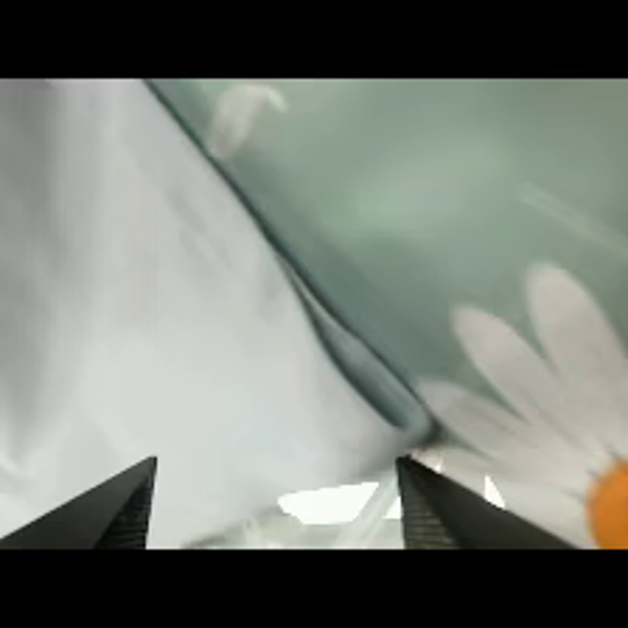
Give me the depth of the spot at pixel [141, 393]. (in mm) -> The camera is 263 millimetres from the spot at pixel [141, 393].
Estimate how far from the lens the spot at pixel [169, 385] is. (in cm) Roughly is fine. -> I'd estimate 25 centimetres.
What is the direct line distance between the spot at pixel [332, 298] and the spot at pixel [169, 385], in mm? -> approx 90 millimetres
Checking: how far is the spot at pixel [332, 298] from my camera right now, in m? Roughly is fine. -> It's 0.19 metres away.
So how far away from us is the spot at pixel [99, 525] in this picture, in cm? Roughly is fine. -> Estimated at 15 centimetres.
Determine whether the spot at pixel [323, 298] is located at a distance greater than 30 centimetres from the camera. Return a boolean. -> false
